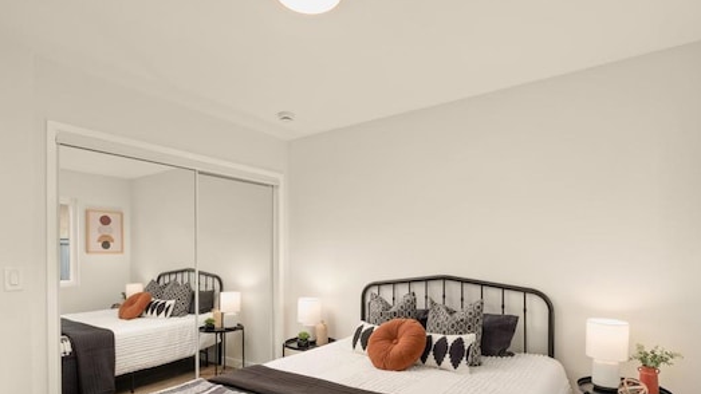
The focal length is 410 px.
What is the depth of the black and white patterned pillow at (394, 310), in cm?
300.6
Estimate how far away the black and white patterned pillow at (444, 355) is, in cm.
247.9
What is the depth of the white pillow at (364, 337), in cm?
285.3
